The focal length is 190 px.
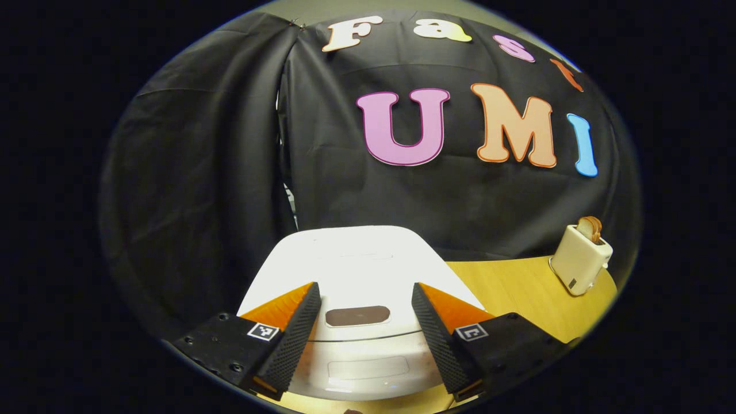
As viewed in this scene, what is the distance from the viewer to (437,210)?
0.589 metres

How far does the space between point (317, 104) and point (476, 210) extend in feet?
2.292

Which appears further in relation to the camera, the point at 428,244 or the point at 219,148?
the point at 428,244

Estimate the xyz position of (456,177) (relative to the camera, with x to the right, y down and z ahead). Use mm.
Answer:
(280, -117, 530)

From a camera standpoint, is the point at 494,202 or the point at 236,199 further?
the point at 494,202

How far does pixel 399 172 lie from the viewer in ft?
1.925

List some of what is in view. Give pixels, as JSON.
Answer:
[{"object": "white rice cooker", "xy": [356, 270]}]

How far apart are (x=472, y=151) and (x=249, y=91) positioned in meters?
0.764

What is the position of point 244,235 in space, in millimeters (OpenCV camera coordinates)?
(-388, 89, 474)

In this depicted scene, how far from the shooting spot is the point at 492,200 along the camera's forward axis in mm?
512

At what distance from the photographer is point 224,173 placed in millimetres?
389

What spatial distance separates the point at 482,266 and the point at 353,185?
528 mm

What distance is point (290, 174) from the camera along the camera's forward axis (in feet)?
1.942

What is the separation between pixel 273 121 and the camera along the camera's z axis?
0.497 m

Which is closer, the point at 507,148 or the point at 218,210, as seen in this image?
the point at 218,210

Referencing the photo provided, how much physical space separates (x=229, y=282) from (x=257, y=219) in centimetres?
25.0

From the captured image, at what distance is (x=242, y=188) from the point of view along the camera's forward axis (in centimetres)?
45.6

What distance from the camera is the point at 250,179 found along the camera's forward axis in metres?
0.474
